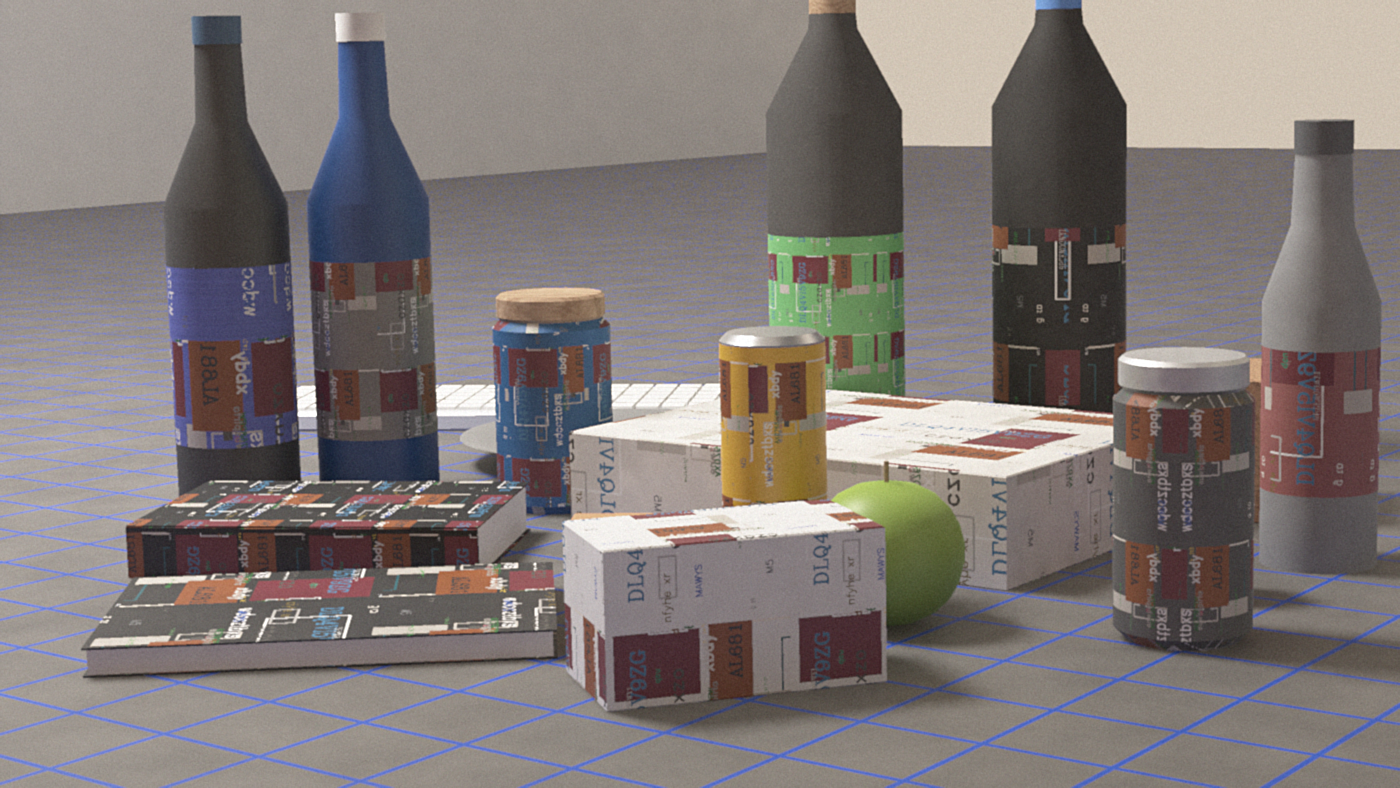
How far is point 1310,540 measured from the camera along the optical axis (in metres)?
1.21

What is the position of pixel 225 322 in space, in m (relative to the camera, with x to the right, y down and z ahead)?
(-0.287, -0.043, 1.430)

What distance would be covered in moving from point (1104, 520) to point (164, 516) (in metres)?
0.51

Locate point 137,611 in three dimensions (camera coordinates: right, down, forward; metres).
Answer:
(-0.269, 0.104, 1.132)

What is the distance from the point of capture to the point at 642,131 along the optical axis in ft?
19.36

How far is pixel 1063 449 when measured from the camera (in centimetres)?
125.8

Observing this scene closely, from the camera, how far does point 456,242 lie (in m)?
3.50

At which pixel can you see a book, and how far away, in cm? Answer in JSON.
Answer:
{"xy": [326, 527], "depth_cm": 125.1}

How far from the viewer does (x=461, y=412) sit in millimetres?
1740

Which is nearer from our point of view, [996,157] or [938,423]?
[938,423]

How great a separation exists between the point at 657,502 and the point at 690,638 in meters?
0.33

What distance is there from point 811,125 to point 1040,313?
19.7 centimetres

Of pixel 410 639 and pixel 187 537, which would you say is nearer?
pixel 410 639

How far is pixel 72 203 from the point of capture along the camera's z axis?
4.55m

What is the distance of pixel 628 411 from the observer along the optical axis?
1700 millimetres

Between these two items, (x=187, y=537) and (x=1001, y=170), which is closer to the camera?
(x=187, y=537)

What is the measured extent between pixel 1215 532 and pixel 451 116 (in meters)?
4.43

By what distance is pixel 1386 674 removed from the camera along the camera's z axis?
102.2 centimetres
